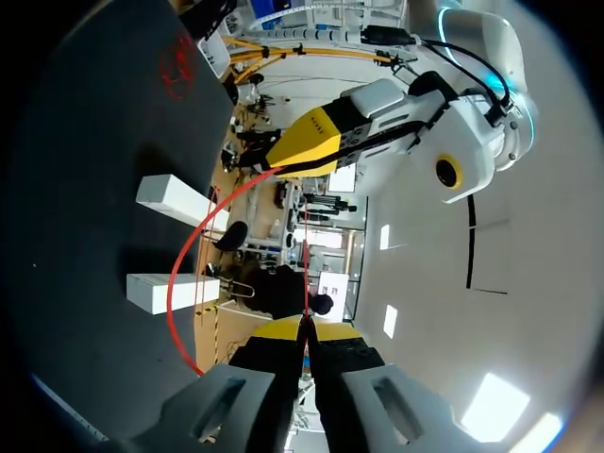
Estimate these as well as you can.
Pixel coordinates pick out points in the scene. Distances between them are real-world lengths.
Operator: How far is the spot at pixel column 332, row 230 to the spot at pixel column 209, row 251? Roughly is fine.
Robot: 399 centimeters
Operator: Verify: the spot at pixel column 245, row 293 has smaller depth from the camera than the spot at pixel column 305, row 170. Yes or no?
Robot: no
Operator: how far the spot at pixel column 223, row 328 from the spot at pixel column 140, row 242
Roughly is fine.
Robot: 236 centimeters
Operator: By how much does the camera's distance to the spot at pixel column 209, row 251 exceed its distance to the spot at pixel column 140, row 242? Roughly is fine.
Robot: 156 centimeters
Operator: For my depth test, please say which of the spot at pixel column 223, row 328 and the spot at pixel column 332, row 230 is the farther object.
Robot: the spot at pixel column 332, row 230
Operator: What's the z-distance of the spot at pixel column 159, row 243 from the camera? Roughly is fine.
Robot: 42 centimeters
